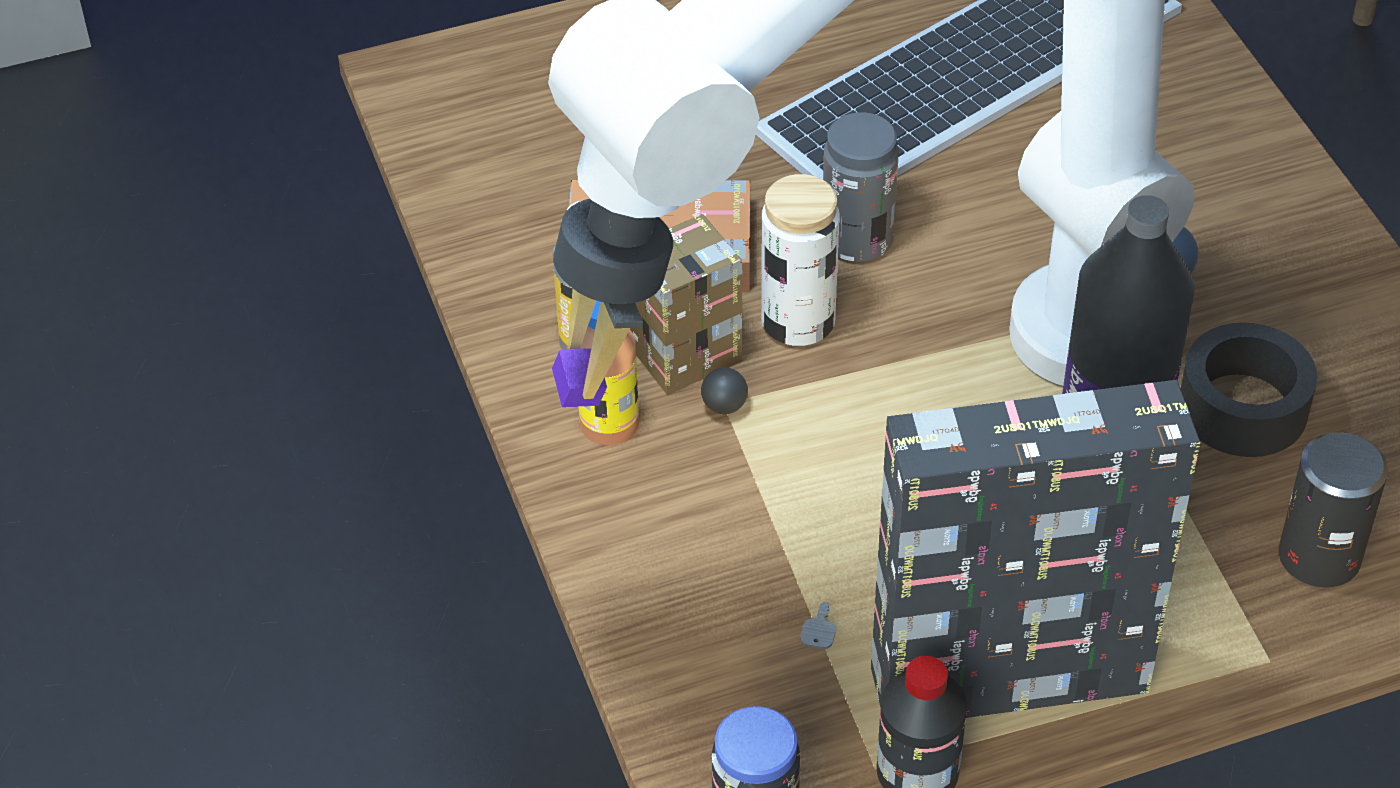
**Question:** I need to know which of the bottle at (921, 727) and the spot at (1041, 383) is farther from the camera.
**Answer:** The spot at (1041, 383)

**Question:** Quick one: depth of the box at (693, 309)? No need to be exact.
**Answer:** 2.1 meters

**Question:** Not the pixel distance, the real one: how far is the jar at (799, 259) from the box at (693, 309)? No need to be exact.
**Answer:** 0.1 meters

